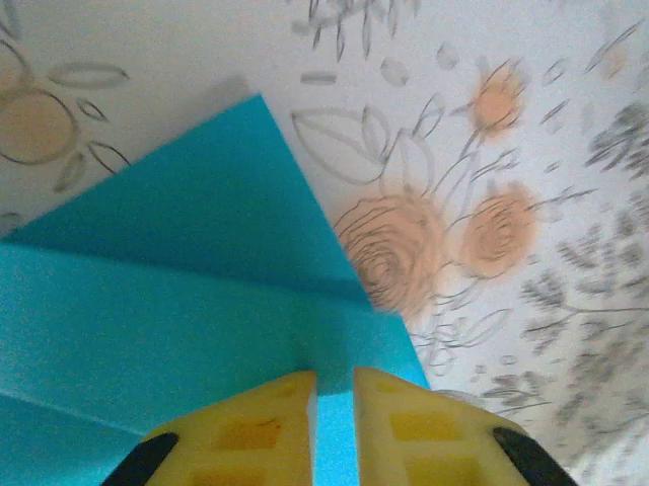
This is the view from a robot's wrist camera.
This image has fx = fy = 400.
Prompt: Distance of pixel <270, 58> from the lens?
Response: 0.077m.

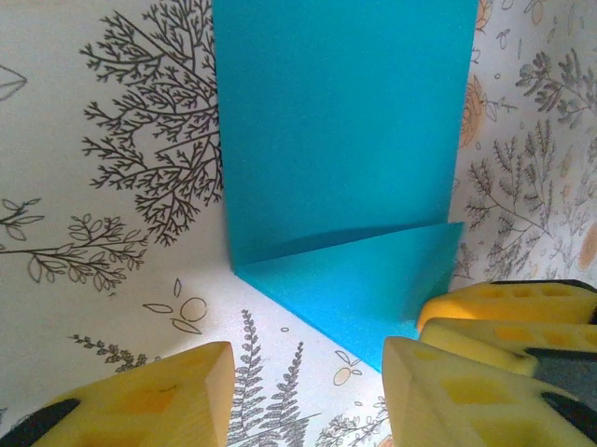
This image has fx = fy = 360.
Prompt: Distance of pixel <276, 275> from the lens?
Response: 0.111m.

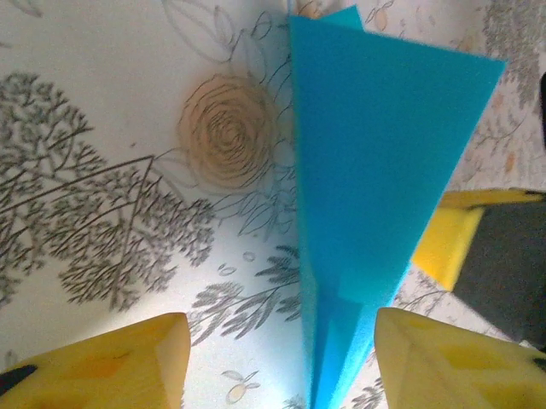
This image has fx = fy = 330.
Prompt: Distance of pixel <118, 267> from the lens?
Response: 0.099m.

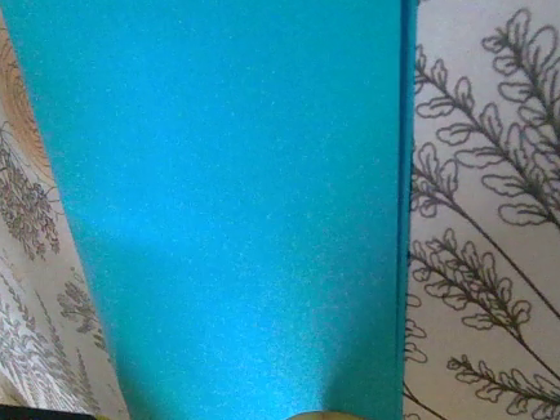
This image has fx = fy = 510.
Prompt: Distance of pixel <256, 178> from the lens?
Response: 0.082m.

